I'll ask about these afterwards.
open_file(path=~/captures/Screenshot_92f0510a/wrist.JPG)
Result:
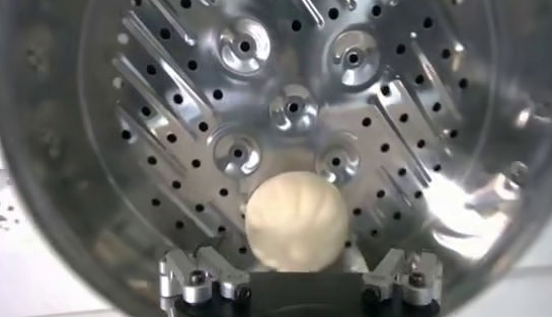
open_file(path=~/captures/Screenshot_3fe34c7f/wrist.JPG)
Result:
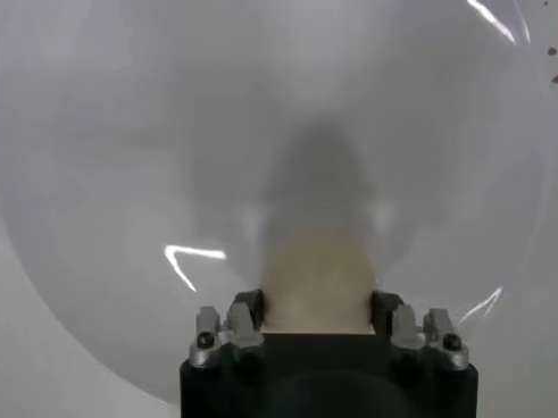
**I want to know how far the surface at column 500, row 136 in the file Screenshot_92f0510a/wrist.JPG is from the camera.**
approximately 21.7 cm

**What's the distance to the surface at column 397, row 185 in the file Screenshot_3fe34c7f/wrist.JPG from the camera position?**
approximately 23.3 cm

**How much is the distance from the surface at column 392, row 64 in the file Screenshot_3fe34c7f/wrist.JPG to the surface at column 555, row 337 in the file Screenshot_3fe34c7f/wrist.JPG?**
approximately 22.2 cm

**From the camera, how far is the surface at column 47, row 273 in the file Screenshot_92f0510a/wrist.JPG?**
approximately 46.5 cm

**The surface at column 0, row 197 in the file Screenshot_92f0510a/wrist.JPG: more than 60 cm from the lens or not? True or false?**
false

